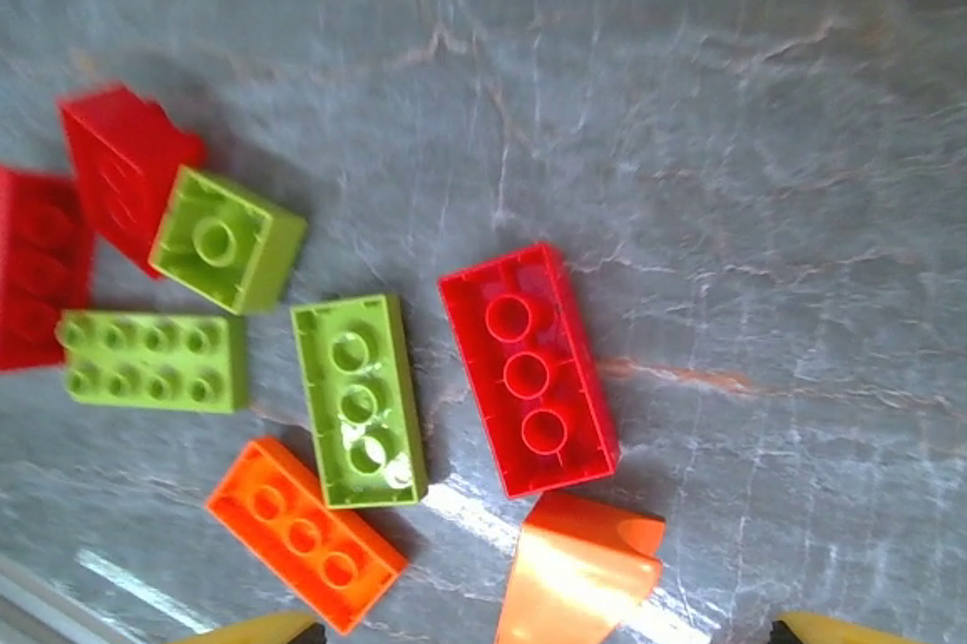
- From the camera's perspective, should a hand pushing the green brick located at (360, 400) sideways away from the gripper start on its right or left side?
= right
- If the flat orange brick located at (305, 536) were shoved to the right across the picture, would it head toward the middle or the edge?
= the middle
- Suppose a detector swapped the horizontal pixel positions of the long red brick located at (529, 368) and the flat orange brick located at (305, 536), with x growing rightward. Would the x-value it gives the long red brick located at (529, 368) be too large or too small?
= too small
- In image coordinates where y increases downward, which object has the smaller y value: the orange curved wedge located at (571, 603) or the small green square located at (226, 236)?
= the small green square
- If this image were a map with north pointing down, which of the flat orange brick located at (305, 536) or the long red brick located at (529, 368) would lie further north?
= the flat orange brick
